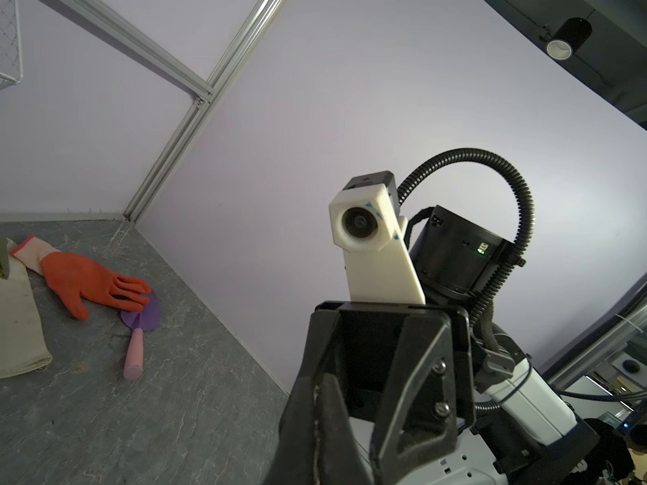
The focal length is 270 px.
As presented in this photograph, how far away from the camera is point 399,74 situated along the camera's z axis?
2.103 feet

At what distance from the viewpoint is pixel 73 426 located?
34.1 centimetres

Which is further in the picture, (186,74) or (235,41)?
(235,41)

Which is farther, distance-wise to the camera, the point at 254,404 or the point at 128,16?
the point at 254,404

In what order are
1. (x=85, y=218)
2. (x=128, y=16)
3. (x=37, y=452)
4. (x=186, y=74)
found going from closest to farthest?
1. (x=37, y=452)
2. (x=128, y=16)
3. (x=186, y=74)
4. (x=85, y=218)

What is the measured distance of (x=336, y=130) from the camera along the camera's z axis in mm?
673

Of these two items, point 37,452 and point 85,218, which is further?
point 85,218

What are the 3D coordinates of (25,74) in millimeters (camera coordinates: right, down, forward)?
(-460, -241, 394)

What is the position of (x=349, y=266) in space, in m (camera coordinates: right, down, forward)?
(0.016, 0.014, 0.176)

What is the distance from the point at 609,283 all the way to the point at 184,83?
1.012 m

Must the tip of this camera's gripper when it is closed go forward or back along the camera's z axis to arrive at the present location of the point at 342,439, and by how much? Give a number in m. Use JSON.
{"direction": "back", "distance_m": 0.028}

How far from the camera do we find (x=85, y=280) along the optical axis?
476mm

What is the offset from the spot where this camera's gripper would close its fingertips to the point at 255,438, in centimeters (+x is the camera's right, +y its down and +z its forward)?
(-12.7, 30.5, 43.0)

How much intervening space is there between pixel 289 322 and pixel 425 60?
2.222ft

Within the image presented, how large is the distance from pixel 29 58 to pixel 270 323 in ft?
2.133

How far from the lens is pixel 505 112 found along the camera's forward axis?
0.617m

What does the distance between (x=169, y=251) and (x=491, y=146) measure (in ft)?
2.811

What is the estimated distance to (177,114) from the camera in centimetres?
68.0

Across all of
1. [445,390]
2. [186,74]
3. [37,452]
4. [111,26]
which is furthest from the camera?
[186,74]

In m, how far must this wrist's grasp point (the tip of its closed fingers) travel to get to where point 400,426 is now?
0.041

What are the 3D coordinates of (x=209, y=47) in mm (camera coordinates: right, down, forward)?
(-268, -428, 619)

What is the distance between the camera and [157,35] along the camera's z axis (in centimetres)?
50.3

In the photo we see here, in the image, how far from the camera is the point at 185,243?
2.460 feet

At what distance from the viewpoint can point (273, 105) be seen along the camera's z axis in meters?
0.689

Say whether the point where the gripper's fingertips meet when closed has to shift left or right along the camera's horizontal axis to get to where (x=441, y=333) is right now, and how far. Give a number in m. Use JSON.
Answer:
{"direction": "right", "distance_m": 0.062}

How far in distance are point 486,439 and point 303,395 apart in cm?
45.5

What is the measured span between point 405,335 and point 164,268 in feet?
2.314
